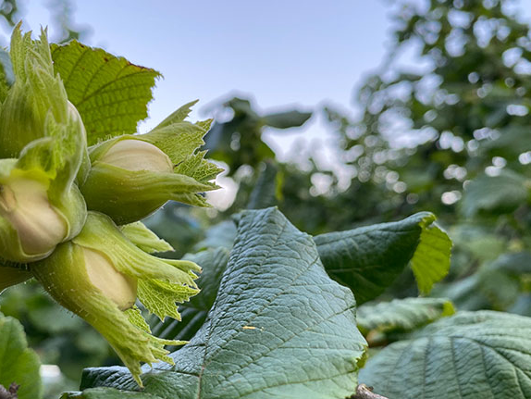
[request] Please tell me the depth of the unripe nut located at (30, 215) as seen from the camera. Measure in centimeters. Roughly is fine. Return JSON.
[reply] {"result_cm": 16}
